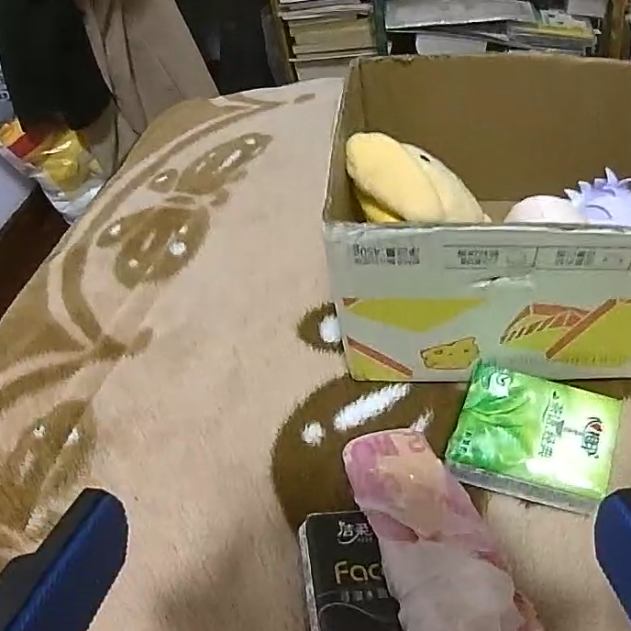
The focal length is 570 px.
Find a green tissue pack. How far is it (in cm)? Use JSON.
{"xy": [530, 438], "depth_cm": 24.0}
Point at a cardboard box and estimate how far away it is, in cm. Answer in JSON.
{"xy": [576, 302], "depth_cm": 23.1}
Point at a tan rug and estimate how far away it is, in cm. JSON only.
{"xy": [168, 364], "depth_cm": 32.2}
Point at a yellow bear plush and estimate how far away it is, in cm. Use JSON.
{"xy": [403, 182], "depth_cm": 25.9}
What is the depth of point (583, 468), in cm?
23.0
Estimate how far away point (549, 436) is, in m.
0.240
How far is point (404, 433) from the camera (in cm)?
26.0
